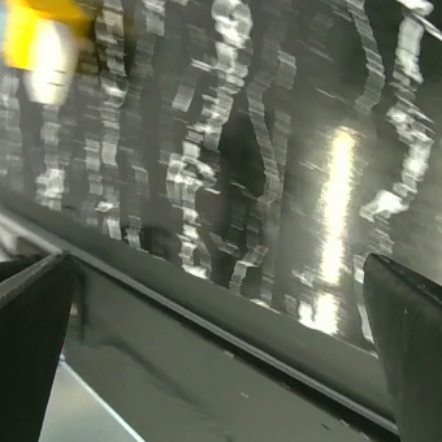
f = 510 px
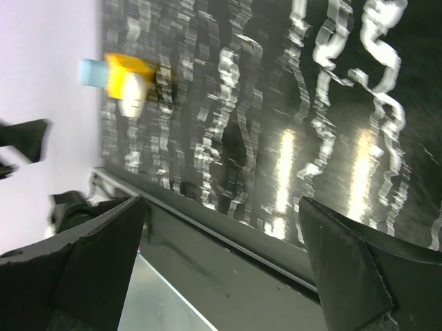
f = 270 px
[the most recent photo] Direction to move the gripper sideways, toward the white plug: left.
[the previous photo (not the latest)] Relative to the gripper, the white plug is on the left.
